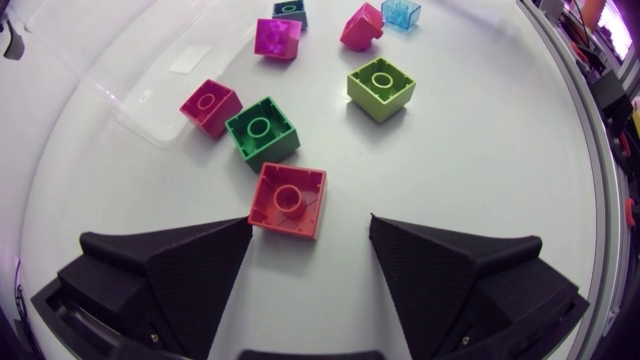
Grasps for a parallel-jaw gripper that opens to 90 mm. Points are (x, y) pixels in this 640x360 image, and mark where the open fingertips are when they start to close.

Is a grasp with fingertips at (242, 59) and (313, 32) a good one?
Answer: Yes

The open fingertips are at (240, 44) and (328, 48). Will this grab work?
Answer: Yes

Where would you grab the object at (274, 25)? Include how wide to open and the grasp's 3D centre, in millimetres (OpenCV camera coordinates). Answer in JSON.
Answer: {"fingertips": [[243, 57], [317, 37]], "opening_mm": 65, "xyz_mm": [-26, -98, 172]}

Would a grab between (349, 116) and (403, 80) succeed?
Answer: Yes

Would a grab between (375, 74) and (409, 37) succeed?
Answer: No

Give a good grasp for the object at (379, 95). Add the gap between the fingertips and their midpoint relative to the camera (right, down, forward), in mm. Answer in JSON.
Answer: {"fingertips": [[334, 101], [418, 91]], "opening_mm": 61, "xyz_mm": [46, -45, 143]}

